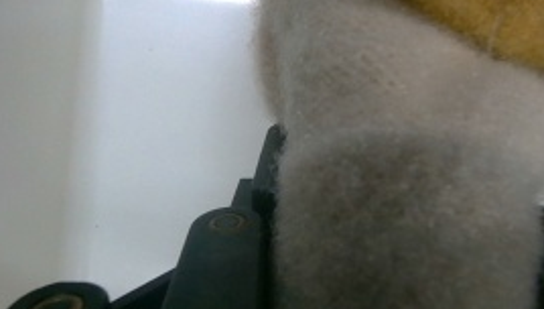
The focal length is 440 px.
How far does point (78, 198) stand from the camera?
0.16m

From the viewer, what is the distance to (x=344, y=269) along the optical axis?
0.06 m

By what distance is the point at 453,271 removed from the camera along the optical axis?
0.06m

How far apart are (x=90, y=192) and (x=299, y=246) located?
0.384 feet

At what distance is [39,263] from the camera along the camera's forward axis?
6.26 inches

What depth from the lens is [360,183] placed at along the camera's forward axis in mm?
64

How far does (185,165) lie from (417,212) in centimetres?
11.8

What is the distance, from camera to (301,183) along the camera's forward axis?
0.229 feet

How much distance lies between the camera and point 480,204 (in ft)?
0.20

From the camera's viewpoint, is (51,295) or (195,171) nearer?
(51,295)

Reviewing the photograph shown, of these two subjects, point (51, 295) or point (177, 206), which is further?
point (177, 206)

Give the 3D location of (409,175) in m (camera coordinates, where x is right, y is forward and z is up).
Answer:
(0.020, 0.062, -0.003)

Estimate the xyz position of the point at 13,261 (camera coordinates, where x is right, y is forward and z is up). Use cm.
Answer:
(-8.5, 15.6, -3.6)

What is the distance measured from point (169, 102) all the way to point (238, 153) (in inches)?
1.22

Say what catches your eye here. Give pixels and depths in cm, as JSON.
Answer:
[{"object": "fluffy soft toy", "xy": [415, 255], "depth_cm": 6.0}]

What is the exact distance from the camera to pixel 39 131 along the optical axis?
15.6 cm

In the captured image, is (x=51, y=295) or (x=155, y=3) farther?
(x=155, y=3)

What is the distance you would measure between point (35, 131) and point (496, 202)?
0.476 feet
